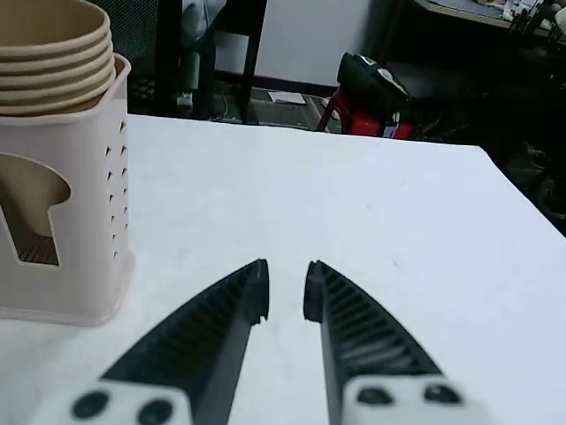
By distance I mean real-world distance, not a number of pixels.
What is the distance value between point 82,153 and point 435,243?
342mm

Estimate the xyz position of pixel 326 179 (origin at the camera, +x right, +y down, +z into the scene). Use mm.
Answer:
(41, -39, 459)

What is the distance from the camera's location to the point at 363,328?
0.10m

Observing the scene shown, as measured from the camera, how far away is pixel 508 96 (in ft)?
5.43

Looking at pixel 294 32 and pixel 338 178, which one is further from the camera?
pixel 294 32

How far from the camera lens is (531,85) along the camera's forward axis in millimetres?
1570

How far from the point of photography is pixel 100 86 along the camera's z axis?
18.3cm

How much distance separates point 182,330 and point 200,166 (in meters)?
0.34

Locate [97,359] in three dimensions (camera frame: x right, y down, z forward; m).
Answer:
(-0.124, 0.094, 0.257)

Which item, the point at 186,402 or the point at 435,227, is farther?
the point at 435,227

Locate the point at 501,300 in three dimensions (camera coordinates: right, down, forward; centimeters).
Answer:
(19.7, 8.2, 37.5)

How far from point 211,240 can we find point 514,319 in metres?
0.28

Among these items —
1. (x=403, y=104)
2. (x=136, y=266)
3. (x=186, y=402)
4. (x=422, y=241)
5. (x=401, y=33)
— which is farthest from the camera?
(x=401, y=33)

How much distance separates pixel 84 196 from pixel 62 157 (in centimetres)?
2.9

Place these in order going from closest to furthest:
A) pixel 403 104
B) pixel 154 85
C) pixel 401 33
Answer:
1. pixel 154 85
2. pixel 403 104
3. pixel 401 33

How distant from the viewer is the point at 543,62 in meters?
1.50

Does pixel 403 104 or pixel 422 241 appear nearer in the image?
pixel 422 241

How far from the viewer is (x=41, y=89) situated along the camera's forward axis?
16.3 centimetres

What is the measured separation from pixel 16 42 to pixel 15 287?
14.2cm

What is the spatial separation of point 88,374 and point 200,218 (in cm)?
15.8

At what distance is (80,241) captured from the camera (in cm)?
22.3

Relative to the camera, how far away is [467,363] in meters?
0.32

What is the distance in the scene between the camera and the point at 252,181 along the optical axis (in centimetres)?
42.6
